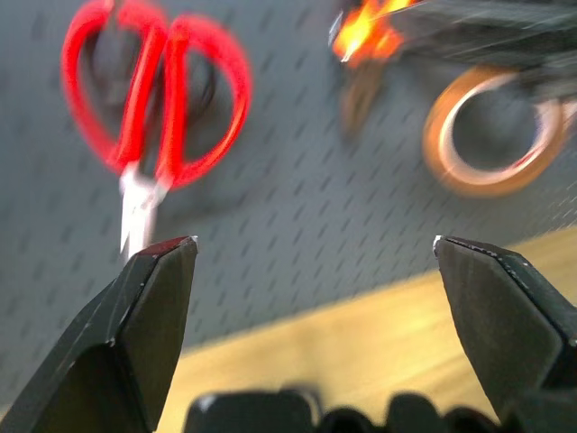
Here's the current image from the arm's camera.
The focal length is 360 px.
- distance camera the point at (66,342)
Write numbers in words.
- six centimetres
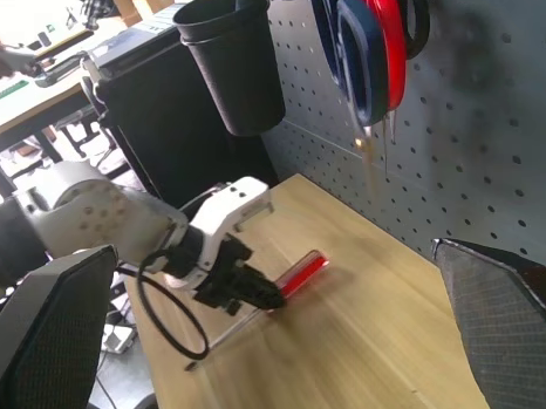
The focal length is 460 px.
- distance camera the point at (74,305)
Write numbers in words.
- eight centimetres
